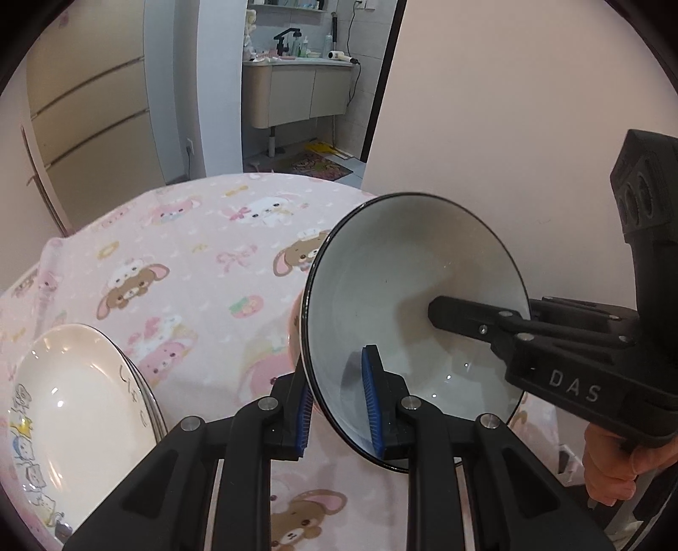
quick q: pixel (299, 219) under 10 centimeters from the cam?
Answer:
No
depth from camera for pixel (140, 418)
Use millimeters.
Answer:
116 millimeters, roughly.
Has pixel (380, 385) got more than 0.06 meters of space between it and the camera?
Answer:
Yes
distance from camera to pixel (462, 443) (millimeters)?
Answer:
Maybe 60 millimeters.
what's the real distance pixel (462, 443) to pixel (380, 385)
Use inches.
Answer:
Roughly 1.4 inches in a straight line.
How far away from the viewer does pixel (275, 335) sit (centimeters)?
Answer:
Somewhere near 21.1 centimeters.
